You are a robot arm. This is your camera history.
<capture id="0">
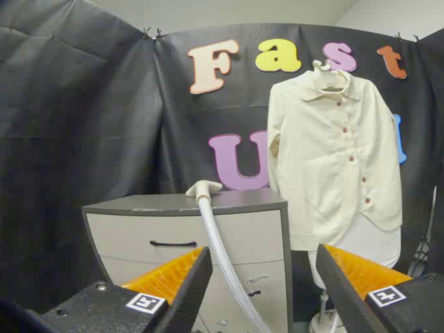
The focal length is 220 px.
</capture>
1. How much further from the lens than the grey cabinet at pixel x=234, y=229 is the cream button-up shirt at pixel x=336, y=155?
My estimate is 0.12 m.
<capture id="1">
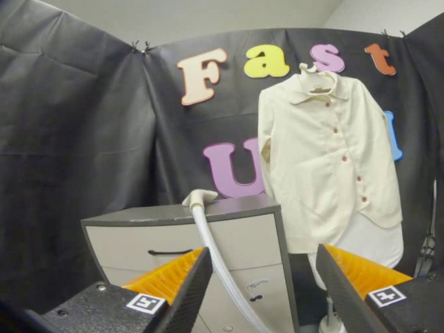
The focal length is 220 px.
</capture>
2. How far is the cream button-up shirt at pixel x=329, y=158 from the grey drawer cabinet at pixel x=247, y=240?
I'd say 0.35 m.
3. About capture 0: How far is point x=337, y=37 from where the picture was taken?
0.87 m from the camera.
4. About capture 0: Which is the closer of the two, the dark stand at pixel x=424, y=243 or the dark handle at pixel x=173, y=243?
The closer one is the dark handle.
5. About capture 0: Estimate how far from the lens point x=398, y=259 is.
About 0.89 m from the camera.
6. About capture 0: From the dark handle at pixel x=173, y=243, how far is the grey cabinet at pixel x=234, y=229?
Close to 0.14 m.
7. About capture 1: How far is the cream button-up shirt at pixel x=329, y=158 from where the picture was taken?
0.56 m or so.
